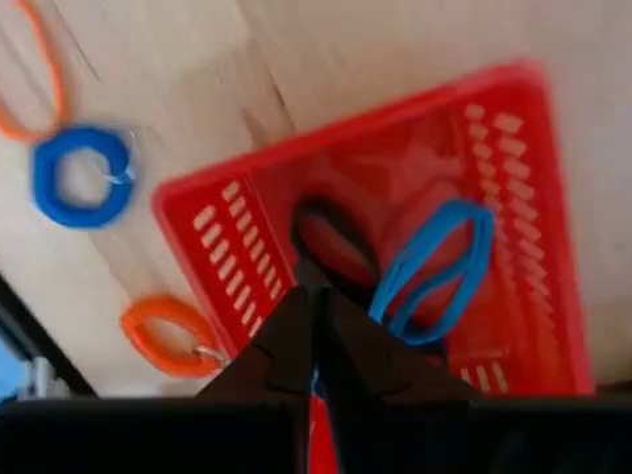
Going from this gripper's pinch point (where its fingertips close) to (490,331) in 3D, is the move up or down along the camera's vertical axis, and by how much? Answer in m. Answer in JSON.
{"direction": "down", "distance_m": 0.025}

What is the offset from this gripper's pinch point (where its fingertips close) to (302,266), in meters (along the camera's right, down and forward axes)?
(-0.007, -0.005, 0.085)

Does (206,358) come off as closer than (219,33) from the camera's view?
No

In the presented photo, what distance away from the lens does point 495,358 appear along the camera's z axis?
8.14 inches

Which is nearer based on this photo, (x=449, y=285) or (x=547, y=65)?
(x=547, y=65)

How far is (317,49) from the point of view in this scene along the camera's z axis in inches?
6.25

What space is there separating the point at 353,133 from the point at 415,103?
0.056 feet

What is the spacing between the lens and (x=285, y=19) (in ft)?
0.508

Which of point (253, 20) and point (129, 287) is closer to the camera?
point (253, 20)

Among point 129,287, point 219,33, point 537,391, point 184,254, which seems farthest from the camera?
point 129,287

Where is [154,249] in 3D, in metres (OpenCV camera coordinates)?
(-0.079, 0.006, 0.204)

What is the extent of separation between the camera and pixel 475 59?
0.157m

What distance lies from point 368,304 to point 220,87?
0.111 meters

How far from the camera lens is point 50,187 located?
0.188m

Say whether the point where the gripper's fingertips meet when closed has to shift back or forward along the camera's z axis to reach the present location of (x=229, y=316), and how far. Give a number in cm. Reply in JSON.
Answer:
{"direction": "forward", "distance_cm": 4.4}

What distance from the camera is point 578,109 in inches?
6.36

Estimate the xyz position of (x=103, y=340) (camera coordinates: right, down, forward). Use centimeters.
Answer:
(-12.3, 6.0, 23.6)

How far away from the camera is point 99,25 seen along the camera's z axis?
16.0 cm

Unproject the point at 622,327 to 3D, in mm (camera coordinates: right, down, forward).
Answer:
(133, 40, 200)

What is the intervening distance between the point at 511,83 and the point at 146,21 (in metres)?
0.131

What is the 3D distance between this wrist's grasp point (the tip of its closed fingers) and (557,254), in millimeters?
70

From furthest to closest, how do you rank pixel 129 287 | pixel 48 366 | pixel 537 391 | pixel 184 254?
pixel 48 366, pixel 129 287, pixel 537 391, pixel 184 254

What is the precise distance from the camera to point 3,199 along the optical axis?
0.656 feet

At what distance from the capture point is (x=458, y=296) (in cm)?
18.9

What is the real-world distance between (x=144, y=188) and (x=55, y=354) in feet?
0.442

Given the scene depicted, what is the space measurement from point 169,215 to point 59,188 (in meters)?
0.099

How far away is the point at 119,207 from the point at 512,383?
0.195 m
